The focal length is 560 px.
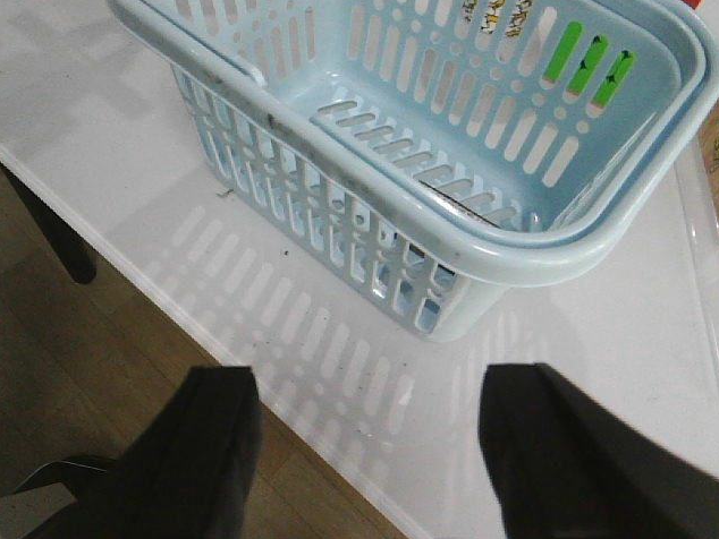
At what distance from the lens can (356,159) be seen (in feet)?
0.817

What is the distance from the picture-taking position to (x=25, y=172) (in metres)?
0.452

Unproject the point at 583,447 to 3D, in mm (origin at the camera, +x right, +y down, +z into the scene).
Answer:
(33, 27, 85)

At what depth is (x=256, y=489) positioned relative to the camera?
1095 millimetres

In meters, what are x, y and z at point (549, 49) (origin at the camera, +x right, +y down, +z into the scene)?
(0.127, -0.148, 0.374)

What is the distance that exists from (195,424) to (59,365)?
4.315 feet

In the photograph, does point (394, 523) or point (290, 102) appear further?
point (290, 102)

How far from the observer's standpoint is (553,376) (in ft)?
0.334

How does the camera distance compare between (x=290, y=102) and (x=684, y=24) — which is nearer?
(x=684, y=24)

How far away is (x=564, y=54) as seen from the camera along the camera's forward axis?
383mm

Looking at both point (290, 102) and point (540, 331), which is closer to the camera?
point (540, 331)

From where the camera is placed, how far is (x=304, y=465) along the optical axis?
3.684 feet

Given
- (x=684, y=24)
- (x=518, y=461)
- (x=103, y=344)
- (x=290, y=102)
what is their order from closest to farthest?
(x=518, y=461), (x=684, y=24), (x=290, y=102), (x=103, y=344)

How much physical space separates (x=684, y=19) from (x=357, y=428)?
317 millimetres

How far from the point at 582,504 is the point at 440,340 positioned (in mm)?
319

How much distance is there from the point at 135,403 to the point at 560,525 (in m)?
1.266

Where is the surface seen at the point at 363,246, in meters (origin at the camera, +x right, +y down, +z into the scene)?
(0.002, -0.014, 0.344)

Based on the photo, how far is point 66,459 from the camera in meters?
1.134

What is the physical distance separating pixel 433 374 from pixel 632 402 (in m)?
0.142

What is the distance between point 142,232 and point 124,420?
0.891 m

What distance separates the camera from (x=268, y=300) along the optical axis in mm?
415

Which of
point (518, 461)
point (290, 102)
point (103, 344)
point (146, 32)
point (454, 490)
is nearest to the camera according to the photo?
point (518, 461)

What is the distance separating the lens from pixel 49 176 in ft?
1.482
